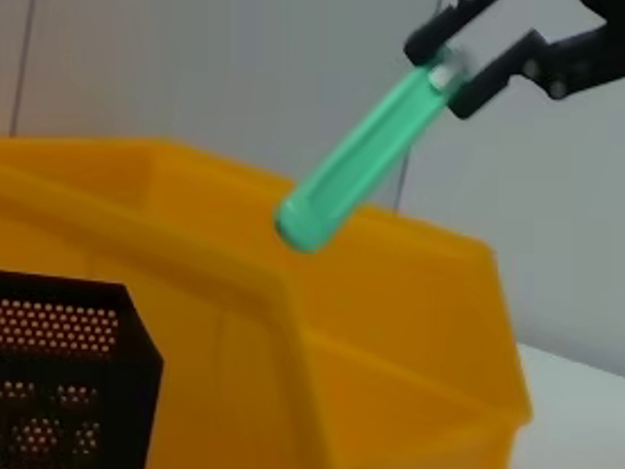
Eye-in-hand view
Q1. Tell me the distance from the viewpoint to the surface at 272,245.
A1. It's about 0.608 m away.

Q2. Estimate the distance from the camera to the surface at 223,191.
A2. Looks like 0.625 m.

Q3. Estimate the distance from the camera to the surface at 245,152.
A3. Estimated at 0.763 m.

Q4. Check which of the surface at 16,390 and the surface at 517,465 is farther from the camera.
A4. The surface at 517,465 sits farther back.

